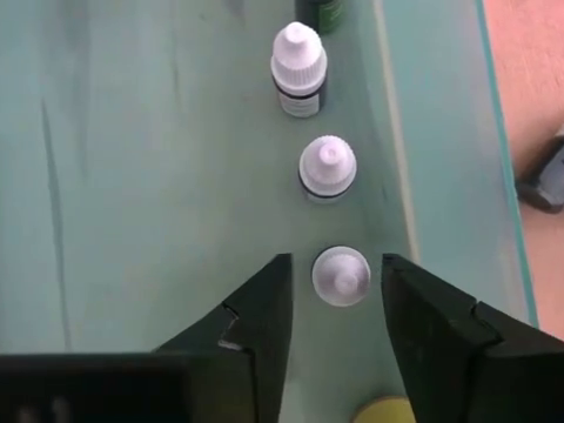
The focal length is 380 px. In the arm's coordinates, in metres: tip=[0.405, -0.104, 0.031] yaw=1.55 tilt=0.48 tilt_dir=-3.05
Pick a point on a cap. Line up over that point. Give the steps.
Cap: at (340, 266)
Going straight down, the gripper lands at: (344, 273)
Error right in the picture ≈ -0.001 m
Error up in the picture ≈ 0.002 m
Picture right, in the arm's axes = (cos(yaw), sin(yaw)) = (cos(1.55), sin(1.55)) = (0.021, 1.000)
Picture up, in the arm's axes = (-sin(yaw), cos(yaw)) = (-1.000, 0.021)
Move = error right × picture right + error up × picture up = -0.001 × (0.021, 1.000) + 0.002 × (-1.000, 0.021) = (-0.002, -0.001) m
Target = tip + move = (0.405, -0.104) + (-0.002, -0.001) = (0.403, -0.105) m
Distance to move = √((-0.002)² + (-0.001)²) = 0.002 m
Lined up already (within 0.02 m)? 0.002 < 0.02, so yes
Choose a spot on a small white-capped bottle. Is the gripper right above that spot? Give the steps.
Small white-capped bottle: at (327, 158)
Going straight down, the gripper lands at: (344, 273)
Error right in the picture ≈ -0.005 m
Error up in the picture ≈ 0.032 m
Picture right, in the arm's axes = (cos(yaw), sin(yaw)) = (cos(1.55), sin(1.55)) = (0.021, 1.000)
Picture up, in the arm's axes = (-sin(yaw), cos(yaw)) = (-1.000, 0.021)
Move = error right × picture right + error up × picture up = -0.005 × (0.021, 1.000) + 0.032 × (-1.000, 0.021) = (-0.032, -0.004) m
Target = tip + move = (0.405, -0.104) + (-0.032, -0.004) = (0.373, -0.108) m
Distance to move = √((-0.032)² + (-0.004)²) = 0.032 m
Lined up (within 0.02 m)? 0.032 ≥ 0.02, so no
